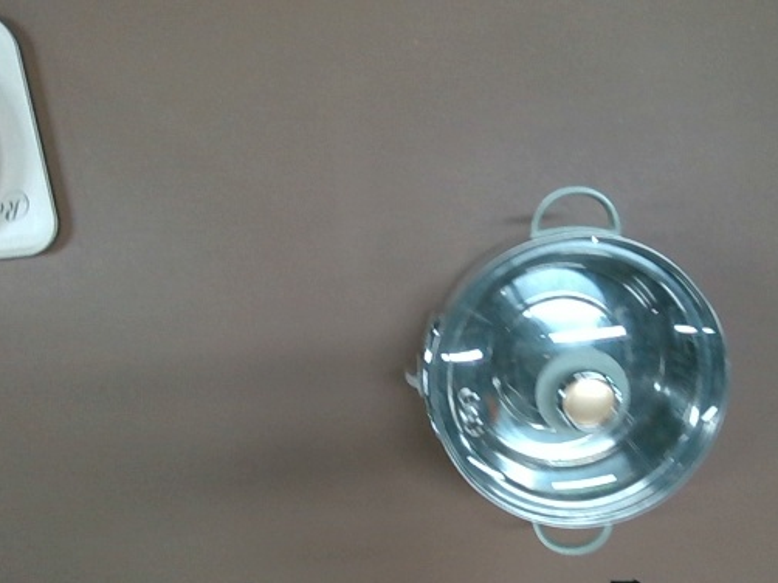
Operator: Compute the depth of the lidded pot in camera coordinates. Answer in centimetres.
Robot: 43.1
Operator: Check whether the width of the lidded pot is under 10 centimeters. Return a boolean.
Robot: false
